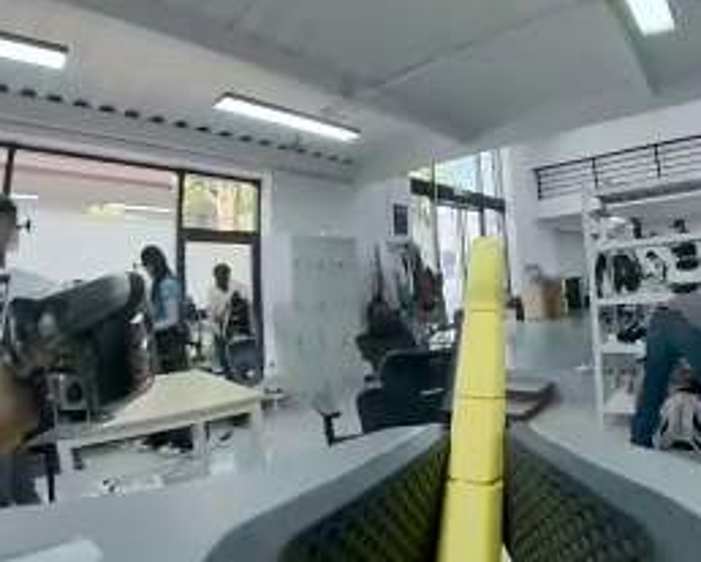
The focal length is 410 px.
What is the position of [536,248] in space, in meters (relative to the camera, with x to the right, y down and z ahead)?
(3.203, -0.531, 6.562)

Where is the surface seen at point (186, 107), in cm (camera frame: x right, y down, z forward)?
(-153.0, -149.0, 352.8)

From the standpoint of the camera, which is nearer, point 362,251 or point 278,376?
point 278,376

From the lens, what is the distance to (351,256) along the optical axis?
491.2cm

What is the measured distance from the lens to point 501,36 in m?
2.252

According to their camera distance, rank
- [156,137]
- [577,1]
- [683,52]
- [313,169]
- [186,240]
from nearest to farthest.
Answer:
1. [577,1]
2. [683,52]
3. [156,137]
4. [186,240]
5. [313,169]

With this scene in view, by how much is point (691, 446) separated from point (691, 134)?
23.396ft

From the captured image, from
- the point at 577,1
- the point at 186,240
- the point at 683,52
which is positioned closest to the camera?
the point at 577,1

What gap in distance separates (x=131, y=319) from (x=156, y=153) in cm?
432.9

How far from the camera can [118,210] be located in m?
4.024

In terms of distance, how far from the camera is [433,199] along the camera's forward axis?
5.815m

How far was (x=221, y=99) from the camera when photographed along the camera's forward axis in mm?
2609

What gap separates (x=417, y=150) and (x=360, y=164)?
96.1 centimetres

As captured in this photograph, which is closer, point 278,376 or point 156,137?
point 156,137

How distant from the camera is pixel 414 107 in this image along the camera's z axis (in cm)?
343.0

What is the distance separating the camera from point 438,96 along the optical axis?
3.249m

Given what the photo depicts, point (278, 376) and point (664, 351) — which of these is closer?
point (664, 351)

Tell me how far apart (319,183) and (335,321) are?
5.718 feet

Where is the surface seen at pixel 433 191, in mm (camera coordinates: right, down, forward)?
(1177, -1310, 5791)

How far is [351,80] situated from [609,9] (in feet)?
6.419

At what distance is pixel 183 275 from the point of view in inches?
173.46

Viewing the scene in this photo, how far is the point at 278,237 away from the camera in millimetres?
4740

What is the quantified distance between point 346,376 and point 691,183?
4.048m
